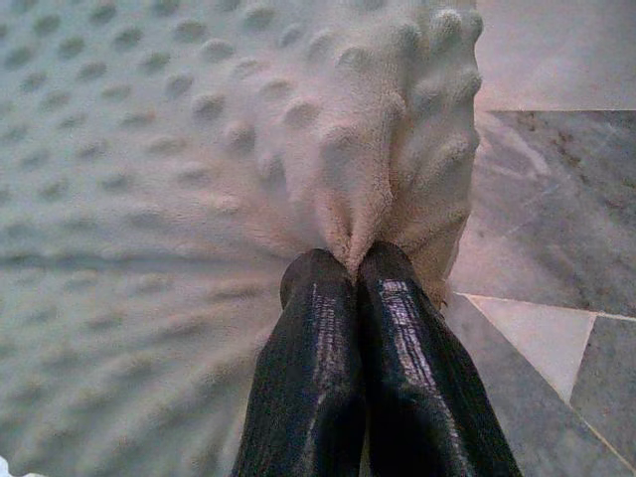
| camera depth of point (375,366) (centimeters) | 6.4 |
| point (514,106) distance to camera (centimeters) | 65.8 |
| point (380,194) camera depth (centimeters) | 9.2 |
